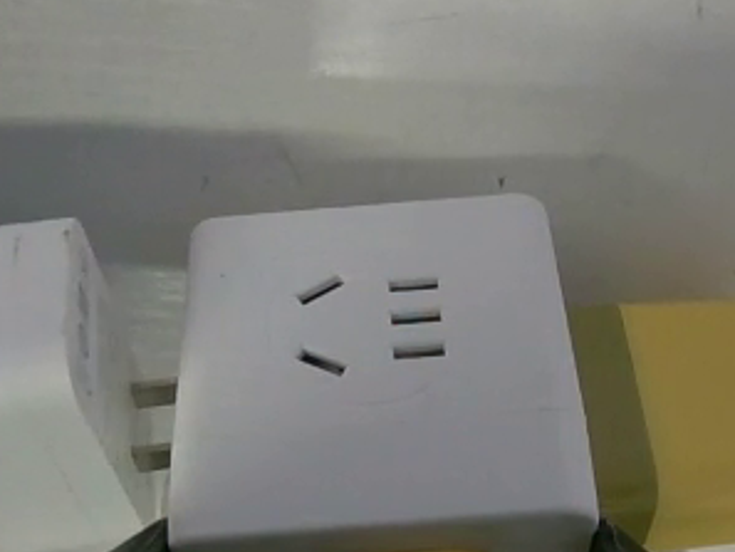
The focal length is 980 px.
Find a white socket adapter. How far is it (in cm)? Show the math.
Position in the image: (379, 389)
Opposite edges: (174, 452), (581, 416)
Size in pixels = sqrt((581 - 174)**2 + (452 - 416)**2) = 409 px
Physical size ~ 5.7 cm
Distance = focal length * physical size / size in pixels = 980 * 5.7 / 409 = 13.7 cm
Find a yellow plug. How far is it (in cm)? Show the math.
Position in the image: (709, 419)
Opposite edges: (694, 303), (729, 543)
Size in pixels = sqrt((729 - 694)**2 + (543 - 303)**2) = 243 px
Physical size ~ 4.2 cm
Distance = focal length * physical size / size in pixels = 980 * 4.2 / 243 = 16.9 cm
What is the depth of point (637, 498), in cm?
15.5
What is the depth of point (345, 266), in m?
0.153
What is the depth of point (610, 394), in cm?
16.2
